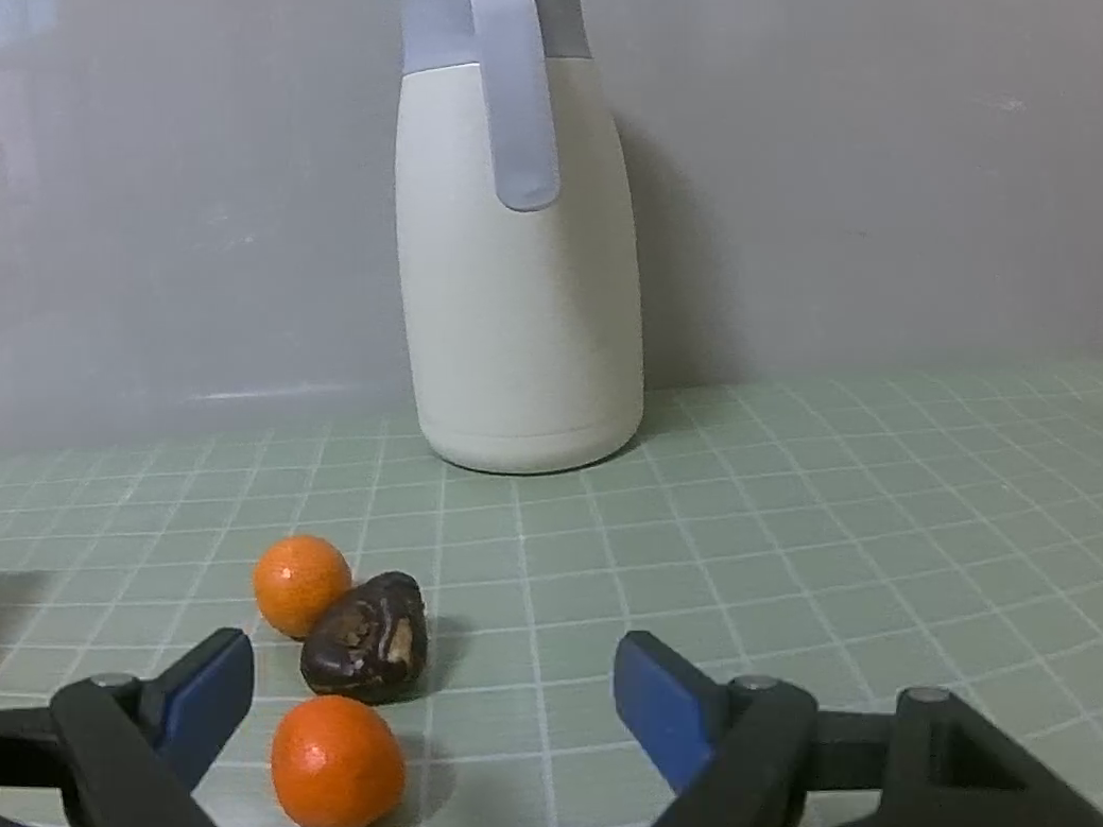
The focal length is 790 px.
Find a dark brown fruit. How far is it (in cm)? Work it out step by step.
Pixel: (362, 652)
Edge pixels: (307, 636), (427, 636)
Apparent size = 427 - 307 = 120 px
Physical size ≈ 4.1 cm
Depth = focal length * physical size / apparent size = 790 * 4.1 / 120 = 27.0 cm
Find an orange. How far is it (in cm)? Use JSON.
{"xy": [339, 772], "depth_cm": 19.4}
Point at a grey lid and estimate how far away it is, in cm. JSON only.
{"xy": [440, 34], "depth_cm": 34.4}
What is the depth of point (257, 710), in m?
0.262
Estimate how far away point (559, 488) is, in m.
0.397
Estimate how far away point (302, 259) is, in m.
0.505
